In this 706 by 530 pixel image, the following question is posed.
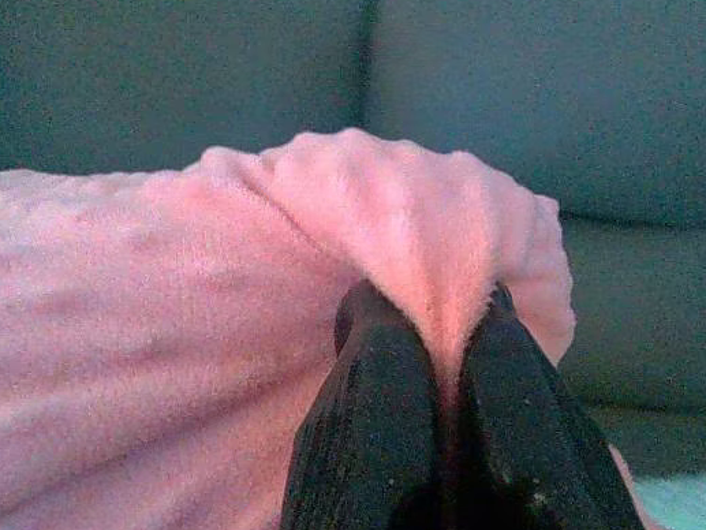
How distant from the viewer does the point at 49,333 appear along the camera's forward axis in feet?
0.32

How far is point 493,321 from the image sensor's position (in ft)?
0.25

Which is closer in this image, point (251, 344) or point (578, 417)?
point (578, 417)

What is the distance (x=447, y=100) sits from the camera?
0.63 m

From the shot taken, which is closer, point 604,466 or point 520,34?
point 604,466

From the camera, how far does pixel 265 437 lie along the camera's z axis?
0.09m

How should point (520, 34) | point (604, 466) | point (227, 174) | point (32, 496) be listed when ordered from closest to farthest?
point (604, 466), point (32, 496), point (227, 174), point (520, 34)

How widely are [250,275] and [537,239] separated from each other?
6.5cm

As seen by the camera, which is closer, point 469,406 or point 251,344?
point 469,406

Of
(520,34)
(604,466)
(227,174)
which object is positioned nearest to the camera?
(604,466)

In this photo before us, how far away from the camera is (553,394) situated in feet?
0.22

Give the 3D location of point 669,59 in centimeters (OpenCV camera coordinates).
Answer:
(36.3, -23.5, 60.7)

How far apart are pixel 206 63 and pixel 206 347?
1.913ft

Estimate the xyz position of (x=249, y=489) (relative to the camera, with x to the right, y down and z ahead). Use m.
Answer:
(-0.016, 0.036, 0.089)

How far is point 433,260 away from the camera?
0.09 m

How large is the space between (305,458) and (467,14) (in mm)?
642

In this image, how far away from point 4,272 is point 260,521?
0.07 m

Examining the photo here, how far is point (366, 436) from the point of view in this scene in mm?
61

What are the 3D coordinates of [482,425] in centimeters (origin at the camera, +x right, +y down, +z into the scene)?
(1.5, 1.8, 6.2)

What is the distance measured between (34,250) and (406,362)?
0.276 feet

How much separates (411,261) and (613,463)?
39 mm

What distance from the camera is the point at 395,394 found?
65 mm

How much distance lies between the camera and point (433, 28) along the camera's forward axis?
615 mm
